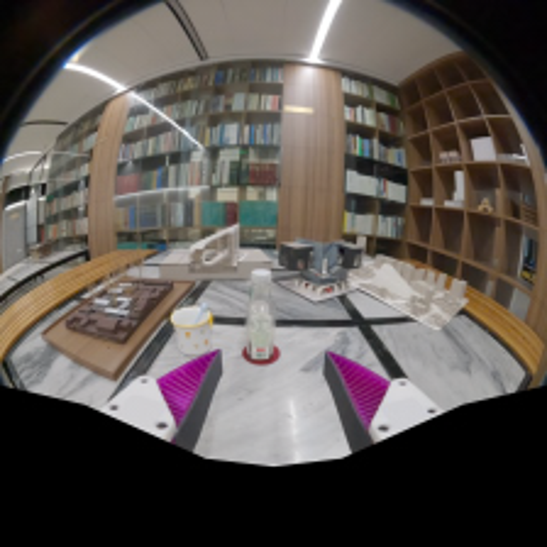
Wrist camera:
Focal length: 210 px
depth at the spot at pixel (423, 147) = 1.97m
spatial distance the spot at pixel (133, 218) to the spot at pixel (177, 184) = 0.80m
far object the spot at pixel (279, 372) vs the spot at pixel (133, 218) = the spot at pixel (133, 218)
measured distance the spot at pixel (279, 372) to the spot at pixel (423, 147) = 3.22m
viewer distance to the spot at pixel (338, 238) = 2.40m
